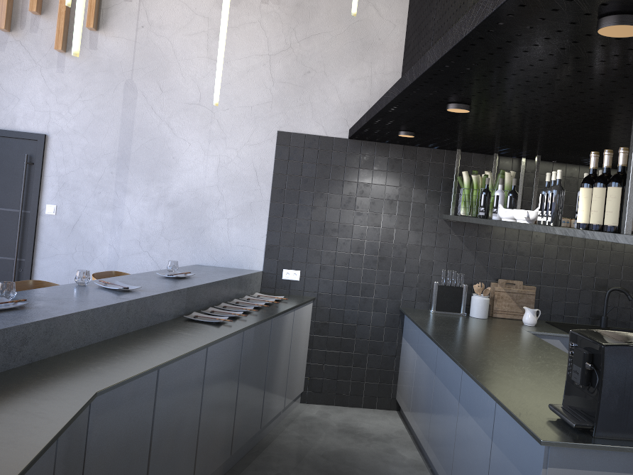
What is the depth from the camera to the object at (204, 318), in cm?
397.0
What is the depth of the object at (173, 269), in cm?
454.5
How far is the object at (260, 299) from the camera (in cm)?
483.3
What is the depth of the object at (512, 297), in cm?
548.1
